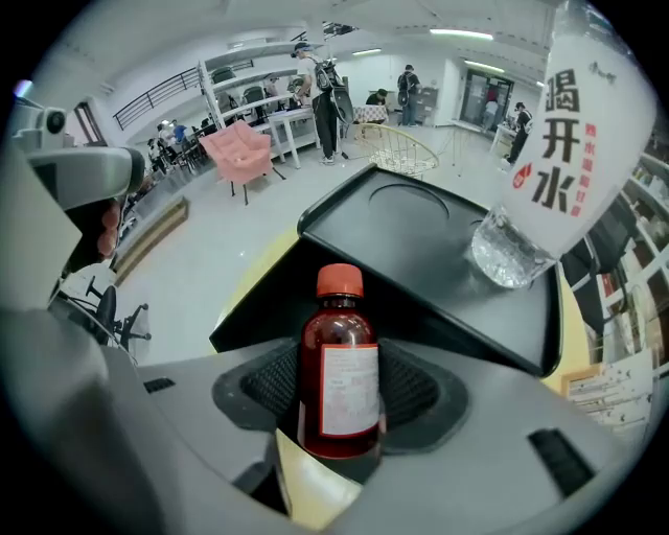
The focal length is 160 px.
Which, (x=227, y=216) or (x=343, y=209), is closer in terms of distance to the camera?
(x=343, y=209)

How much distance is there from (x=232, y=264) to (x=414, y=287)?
59.12 inches

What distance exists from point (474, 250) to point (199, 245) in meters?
2.129

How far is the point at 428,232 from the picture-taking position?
0.130 meters

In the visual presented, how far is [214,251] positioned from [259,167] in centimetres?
105.3

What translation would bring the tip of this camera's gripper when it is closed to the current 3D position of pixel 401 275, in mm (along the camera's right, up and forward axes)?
(55, 42, 4)

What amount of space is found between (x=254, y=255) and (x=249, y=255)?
0.183 ft

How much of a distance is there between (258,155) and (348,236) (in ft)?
6.623

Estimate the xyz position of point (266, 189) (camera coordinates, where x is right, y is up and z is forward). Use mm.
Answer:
(-924, 924, 1851)

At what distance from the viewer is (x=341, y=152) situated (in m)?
2.233

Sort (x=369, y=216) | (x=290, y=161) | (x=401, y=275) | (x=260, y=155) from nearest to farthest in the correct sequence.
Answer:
(x=401, y=275) < (x=369, y=216) < (x=260, y=155) < (x=290, y=161)

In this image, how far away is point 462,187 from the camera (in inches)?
62.28

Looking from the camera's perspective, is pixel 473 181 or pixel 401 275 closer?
pixel 401 275

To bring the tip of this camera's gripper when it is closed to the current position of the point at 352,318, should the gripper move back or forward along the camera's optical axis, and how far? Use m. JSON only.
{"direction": "back", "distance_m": 0.024}

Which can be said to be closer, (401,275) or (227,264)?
(401,275)

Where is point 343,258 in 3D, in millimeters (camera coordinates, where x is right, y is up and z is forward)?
(5, 1, 122)

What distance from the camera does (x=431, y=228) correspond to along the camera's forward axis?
0.133 metres

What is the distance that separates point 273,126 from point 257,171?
101.5 cm

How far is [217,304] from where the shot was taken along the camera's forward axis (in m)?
1.057

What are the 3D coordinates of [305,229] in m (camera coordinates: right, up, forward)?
(-0.028, 0.028, 0.140)

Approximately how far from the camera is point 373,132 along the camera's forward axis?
292.5cm

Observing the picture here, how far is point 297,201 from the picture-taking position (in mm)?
1634

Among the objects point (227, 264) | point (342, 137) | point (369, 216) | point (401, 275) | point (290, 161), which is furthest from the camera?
point (342, 137)

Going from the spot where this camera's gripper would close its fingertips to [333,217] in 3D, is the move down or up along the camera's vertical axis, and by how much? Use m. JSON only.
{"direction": "up", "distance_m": 0.093}

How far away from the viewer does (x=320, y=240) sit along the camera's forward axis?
133 millimetres

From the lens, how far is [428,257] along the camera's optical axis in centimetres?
11.7

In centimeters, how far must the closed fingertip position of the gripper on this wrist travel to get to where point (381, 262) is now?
6.6
